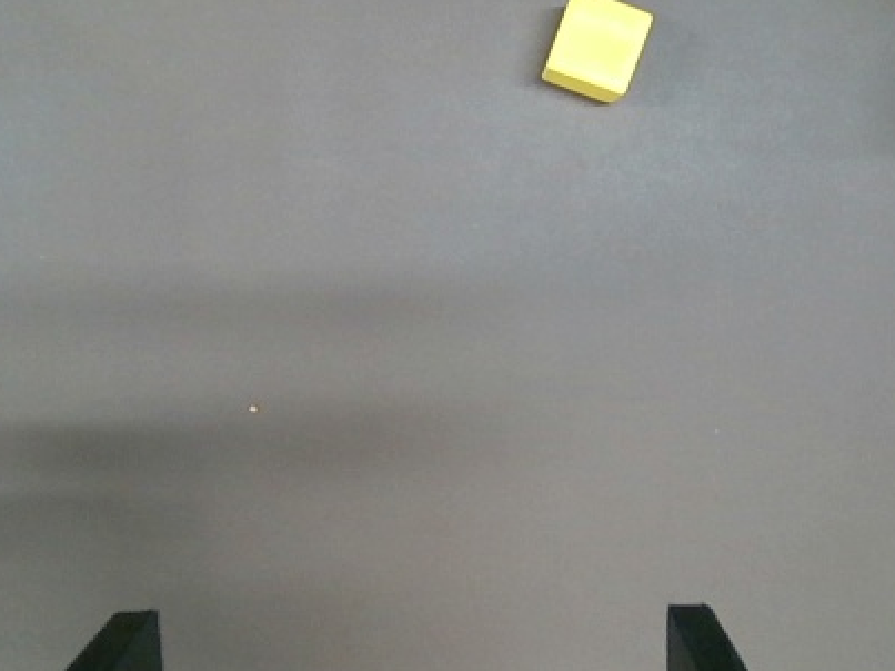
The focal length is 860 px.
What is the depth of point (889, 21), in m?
0.549
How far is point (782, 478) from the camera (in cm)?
58.6
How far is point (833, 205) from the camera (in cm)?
56.3
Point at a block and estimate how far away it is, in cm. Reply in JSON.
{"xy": [600, 47], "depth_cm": 50.8}
